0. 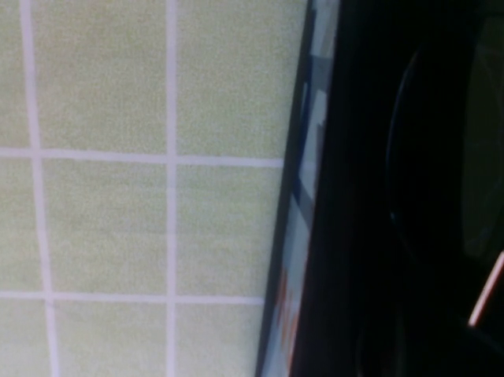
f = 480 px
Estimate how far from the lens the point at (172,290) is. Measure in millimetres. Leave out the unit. 158
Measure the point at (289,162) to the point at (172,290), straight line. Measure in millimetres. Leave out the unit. 57
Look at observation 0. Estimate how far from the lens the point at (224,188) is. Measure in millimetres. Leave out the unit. 148
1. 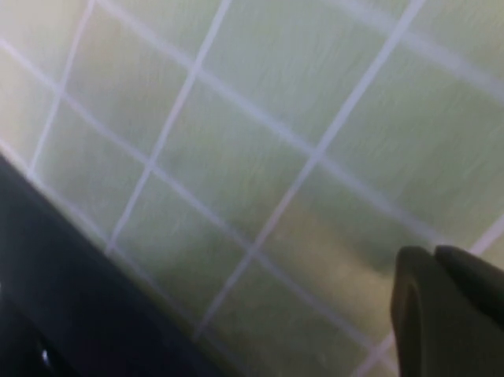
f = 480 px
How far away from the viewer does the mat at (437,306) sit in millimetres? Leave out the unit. 82
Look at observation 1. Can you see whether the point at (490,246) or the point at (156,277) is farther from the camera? point at (156,277)
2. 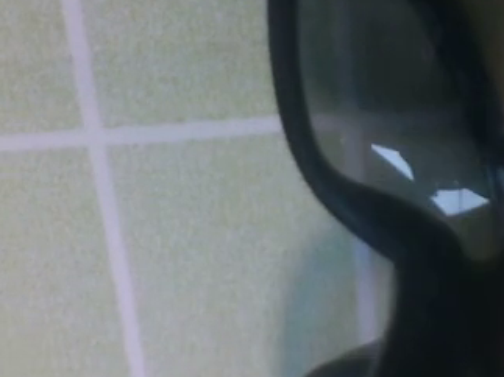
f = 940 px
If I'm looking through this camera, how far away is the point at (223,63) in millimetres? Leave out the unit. 158
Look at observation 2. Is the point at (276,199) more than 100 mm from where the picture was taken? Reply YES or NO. YES
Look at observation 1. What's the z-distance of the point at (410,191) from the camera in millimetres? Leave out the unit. 127
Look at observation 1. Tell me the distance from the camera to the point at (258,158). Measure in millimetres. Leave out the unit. 147
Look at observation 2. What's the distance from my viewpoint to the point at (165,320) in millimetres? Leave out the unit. 175
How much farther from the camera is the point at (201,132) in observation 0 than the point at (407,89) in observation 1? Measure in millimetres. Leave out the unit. 20
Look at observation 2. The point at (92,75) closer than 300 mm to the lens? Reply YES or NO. YES
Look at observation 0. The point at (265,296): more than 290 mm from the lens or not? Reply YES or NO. NO
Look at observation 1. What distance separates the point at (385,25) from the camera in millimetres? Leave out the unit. 122
